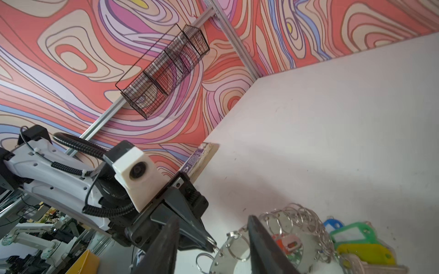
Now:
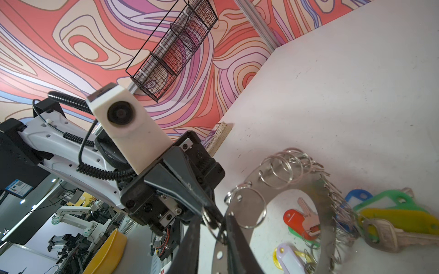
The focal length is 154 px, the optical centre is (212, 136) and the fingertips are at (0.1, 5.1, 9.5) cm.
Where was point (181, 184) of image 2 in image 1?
[185, 221]
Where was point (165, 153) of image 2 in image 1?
[164, 193]
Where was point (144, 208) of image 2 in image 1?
[147, 241]
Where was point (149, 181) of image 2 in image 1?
[156, 220]
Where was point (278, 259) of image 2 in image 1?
out of view
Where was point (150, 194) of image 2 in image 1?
[154, 229]
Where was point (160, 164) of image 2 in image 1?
[163, 204]
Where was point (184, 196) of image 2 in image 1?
[189, 231]
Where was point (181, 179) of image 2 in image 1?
[184, 217]
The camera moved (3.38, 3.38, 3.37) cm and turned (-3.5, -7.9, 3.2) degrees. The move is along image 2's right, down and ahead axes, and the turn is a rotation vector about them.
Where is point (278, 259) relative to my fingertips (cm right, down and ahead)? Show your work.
In image 1: out of view, so can't triangulate
Estimated depth ~ 18.7 cm
Right of the camera ~ 8.1 cm
Down from the camera ~ 13.9 cm
From the fingertips = (right, down, depth) - fingertips = (8.1, 13.9, 18.7) - (0.1, 5.1, 9.5) = (8.0, 8.8, 9.2) cm
If I closed now, would that point be between the fingertips? no
